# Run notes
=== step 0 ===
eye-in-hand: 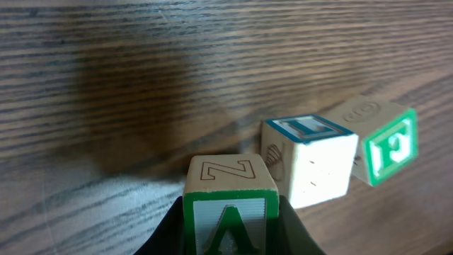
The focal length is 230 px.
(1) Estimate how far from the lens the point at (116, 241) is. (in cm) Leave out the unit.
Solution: 10.8
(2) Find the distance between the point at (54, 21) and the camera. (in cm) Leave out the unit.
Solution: 7.4
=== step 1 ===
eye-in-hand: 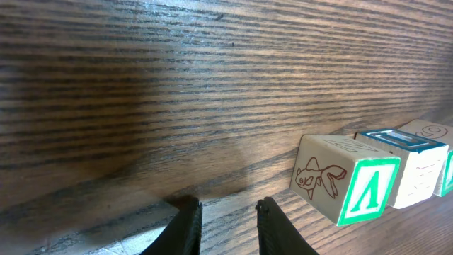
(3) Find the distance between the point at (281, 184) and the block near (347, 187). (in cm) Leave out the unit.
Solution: 3.4
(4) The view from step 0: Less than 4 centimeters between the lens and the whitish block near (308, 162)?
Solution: no
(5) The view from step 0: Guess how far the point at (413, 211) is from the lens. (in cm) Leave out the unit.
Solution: 19.1
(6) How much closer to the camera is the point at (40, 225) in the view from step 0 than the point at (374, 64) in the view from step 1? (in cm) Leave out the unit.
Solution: 2.4
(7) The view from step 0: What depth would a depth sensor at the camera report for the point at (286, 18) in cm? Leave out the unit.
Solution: 9.9
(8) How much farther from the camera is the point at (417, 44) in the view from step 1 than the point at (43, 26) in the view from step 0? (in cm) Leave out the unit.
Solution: 5.4
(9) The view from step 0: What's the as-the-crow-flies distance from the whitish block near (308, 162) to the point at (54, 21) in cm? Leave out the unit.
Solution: 10.2
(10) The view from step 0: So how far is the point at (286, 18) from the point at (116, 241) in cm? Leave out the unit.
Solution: 12.8
